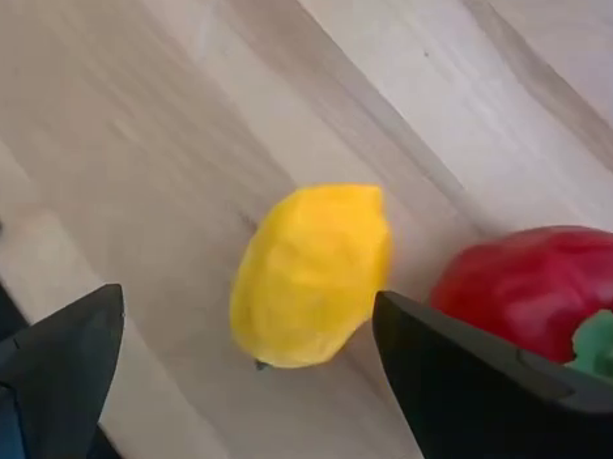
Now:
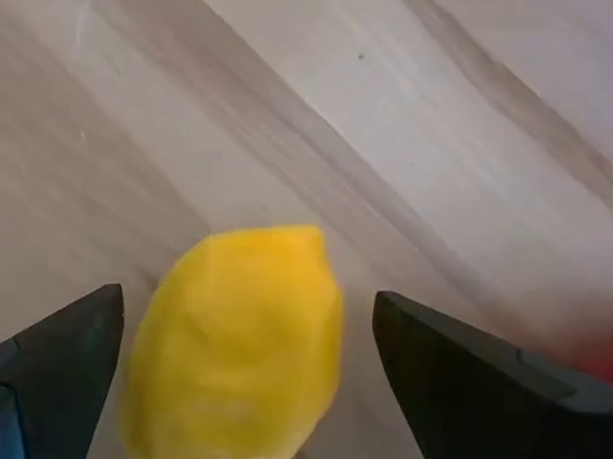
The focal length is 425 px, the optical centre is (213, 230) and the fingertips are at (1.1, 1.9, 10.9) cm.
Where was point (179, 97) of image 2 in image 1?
[277, 81]
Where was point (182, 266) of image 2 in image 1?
[279, 205]
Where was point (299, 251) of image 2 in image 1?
[364, 201]
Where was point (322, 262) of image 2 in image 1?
[379, 210]
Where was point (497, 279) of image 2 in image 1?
[510, 224]
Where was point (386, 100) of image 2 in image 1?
[444, 92]
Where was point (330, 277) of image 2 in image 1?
[383, 222]
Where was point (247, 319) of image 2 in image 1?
[325, 245]
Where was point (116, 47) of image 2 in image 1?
[230, 42]
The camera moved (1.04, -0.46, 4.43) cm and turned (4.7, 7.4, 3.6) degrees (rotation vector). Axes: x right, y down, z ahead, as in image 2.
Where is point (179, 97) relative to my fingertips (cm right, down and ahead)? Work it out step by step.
Match in image 1: (277, 81)
Lens distortion: small
With the camera's turn undone = (277, 81) rotated by (-4.7, -7.4, -3.6) degrees = (213, 118)
Disparity in x = 213 - 179 = 34 px
Pixels from centre = 213 - 213 = 0 px
Depth = (focal length × move right - pixels from centre × move ahead) / disparity = (425 × 1.04 - 0 × 4.43) / 34 = (442 - 0) / 34 = 442 / 34 = 13.0 cm
Right of the camera = (x - centre x) × depth / focal length = (179 - 213) × 13.0 / 425 = -1.0 cm
Down from the camera = (y - centre y) × depth / focal length = (97 - 230) × 13.0 / 425 = -4.1 cm
From the fingertips = (right, down, depth) - fingertips = (-1.0, -4.1, 13.0) - (1.1, 1.9, 10.9) = (-2.1, -6.0, 2.1) cm
Between the fingers? no
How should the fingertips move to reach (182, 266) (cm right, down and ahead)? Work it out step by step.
Match in image 1: (279, 205)
Lens distortion: small
With the camera's turn undone = (279, 205) rotated by (-4.7, -7.4, -3.6) degrees = (223, 238)
Disparity in x = 223 - 182 = 41 px
Pixels from centre = 223 - 213 = 10 px
Depth = (focal length × move right - pixels from centre × move ahead) / disparity = (425 × 1.04 - 10 × 4.43) / 41 = (442 - 44.3) / 41 = 397.7 / 41 = 9.7 cm
Right of the camera = (x - centre x) × depth / focal length = (182 - 213) × 9.7 / 425 = -0.7 cm
Down from the camera = (y - centre y) × depth / focal length = (266 - 230) × 9.7 / 425 = 0.8 cm
From the fingertips = (right, down, depth) - fingertips = (-0.7, 0.8, 9.7) - (1.1, 1.9, 10.9) = (-1.8, -1.1, -1.2) cm
Between the fingers? maybe
